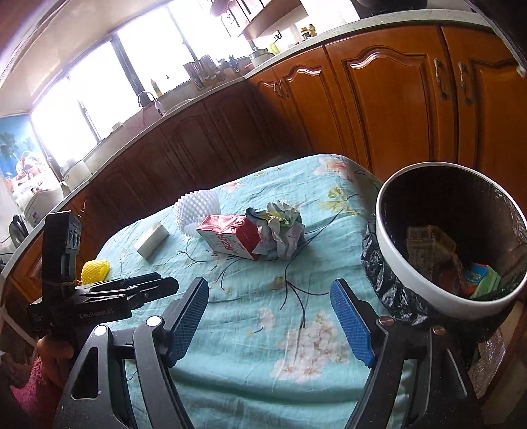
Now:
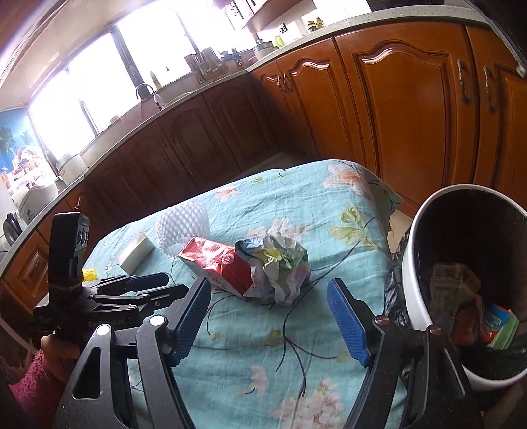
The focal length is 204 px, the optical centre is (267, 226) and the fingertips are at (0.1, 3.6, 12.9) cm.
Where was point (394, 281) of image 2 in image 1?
[368, 231]
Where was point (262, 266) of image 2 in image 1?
[267, 223]
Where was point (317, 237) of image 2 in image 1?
[309, 210]
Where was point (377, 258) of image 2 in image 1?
[356, 220]
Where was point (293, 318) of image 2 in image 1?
[292, 266]
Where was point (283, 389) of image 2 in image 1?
[287, 323]
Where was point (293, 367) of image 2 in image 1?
[294, 304]
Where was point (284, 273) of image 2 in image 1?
[283, 230]
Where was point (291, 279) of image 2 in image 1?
[289, 234]
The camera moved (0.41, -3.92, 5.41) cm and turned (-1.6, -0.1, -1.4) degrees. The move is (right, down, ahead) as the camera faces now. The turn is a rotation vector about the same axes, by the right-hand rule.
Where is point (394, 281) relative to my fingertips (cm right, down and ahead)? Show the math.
In image 1: (368, 231)
Lens distortion: too large to triangulate
Estimated depth ≈ 13.0 cm
Right of the camera ≈ 9.7 cm
Down from the camera ≈ 4.2 cm
From the fingertips = (right, down, depth) − fingertips = (9.7, 4.2, 13.0) − (0.1, 3.6, 12.9) = (9.6, 0.6, 0.1) cm
If I closed now, would that point be between the fingertips? no
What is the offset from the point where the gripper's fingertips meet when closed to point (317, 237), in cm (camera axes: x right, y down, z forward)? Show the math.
In image 1: (309, 210)
Lens distortion: small
Corrected for the turn = (309, 210) rotated by (1.6, 0.1, 1.4) degrees = (310, 205)
Shift in y = 205 − 237 = -32 px
Pixels from centre = 205 − 226 = -21 px
Depth = (focal length × move down − pixels from centre × move ahead) ÷ shift = (204 × (-3.92) − (-21) × 5.41) ÷ (-32) = (-799.68 − (-113.61)) ÷ (-32) = -686.07 ÷ (-32) = 21.4 cm
Right of the camera ≈ 5.4 cm
Down from the camera ≈ 1.2 cm
From the fingertips = (right, down, depth) − fingertips = (5.4, 1.2, 21.4) − (0.1, 3.6, 12.9) = (5.3, -2.4, 8.5) cm
If I closed now, would that point be between the fingertips? no
